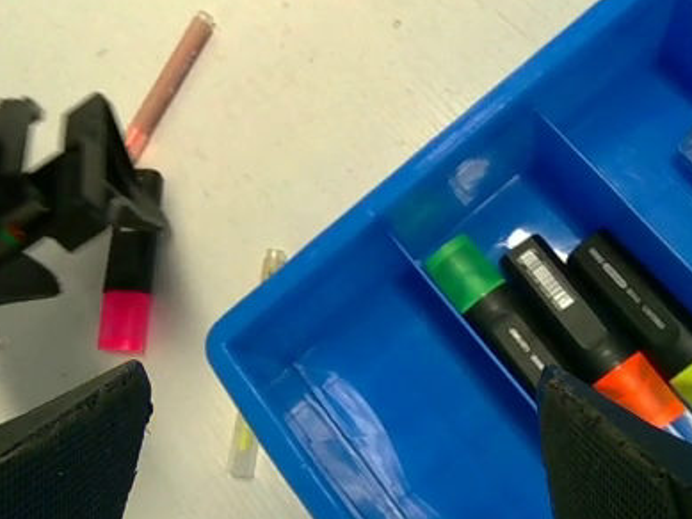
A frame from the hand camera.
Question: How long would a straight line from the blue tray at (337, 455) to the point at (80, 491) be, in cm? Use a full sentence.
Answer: A string stretched from the blue tray at (337, 455) to the point at (80, 491) would measure 23.9 cm.

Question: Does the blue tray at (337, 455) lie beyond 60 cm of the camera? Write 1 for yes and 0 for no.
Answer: 0

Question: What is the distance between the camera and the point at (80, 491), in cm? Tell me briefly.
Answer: The point at (80, 491) sits 11.4 cm from the camera.

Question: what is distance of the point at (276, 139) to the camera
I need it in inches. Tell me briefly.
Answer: The point at (276, 139) sits 15.7 in from the camera.

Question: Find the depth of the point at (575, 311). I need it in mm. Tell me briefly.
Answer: The point at (575, 311) is at a depth of 312 mm.

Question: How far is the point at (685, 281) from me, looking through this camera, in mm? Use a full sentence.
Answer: From the viewpoint of this photo, the point at (685, 281) is 286 mm away.

